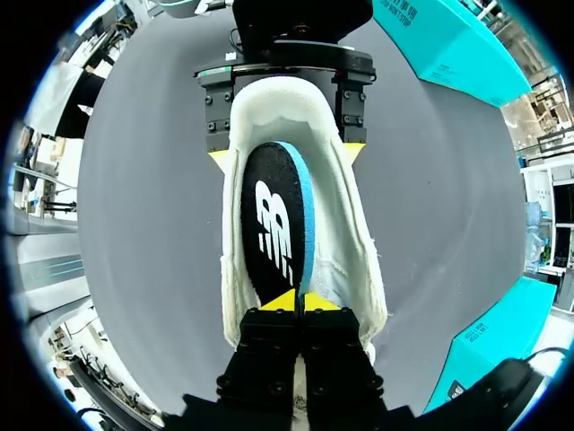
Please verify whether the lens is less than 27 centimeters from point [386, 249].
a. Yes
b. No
a.
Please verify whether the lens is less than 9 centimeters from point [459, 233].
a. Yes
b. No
b.
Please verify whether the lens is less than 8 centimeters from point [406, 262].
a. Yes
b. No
b.
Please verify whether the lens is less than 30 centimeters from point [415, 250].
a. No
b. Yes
b.
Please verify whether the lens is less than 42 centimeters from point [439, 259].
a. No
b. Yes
b.
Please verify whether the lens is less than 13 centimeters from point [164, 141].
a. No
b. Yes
a.
